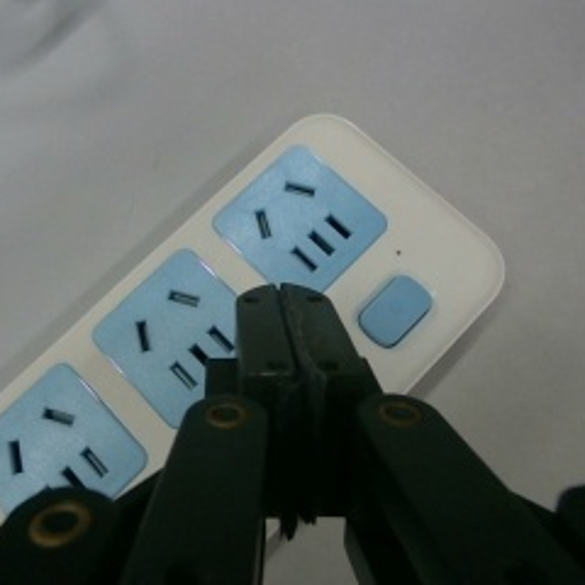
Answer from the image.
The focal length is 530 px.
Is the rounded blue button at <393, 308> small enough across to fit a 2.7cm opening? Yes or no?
yes
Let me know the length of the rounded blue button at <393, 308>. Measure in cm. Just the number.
1.9
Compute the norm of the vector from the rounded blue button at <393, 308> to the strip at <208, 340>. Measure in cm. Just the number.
4.7
